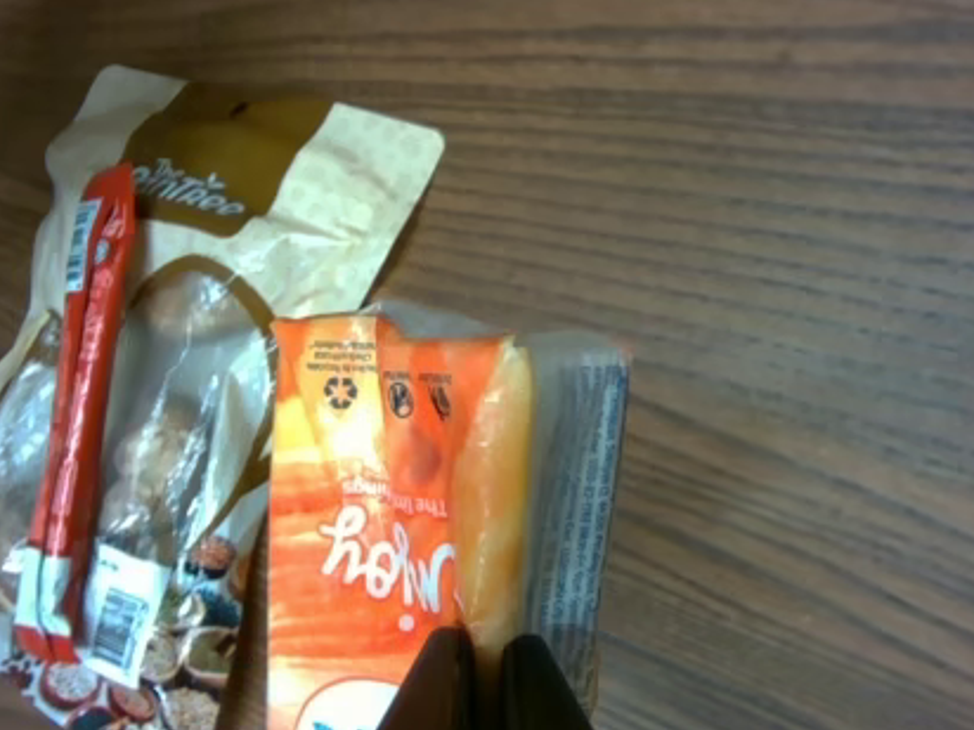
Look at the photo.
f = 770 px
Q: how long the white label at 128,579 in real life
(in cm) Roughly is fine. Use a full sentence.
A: A ruler laid along the white label at 128,579 would read about 4 cm.
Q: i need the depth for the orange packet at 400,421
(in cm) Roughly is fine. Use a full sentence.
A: Looking through the camera, the orange packet at 400,421 is about 10 cm away.
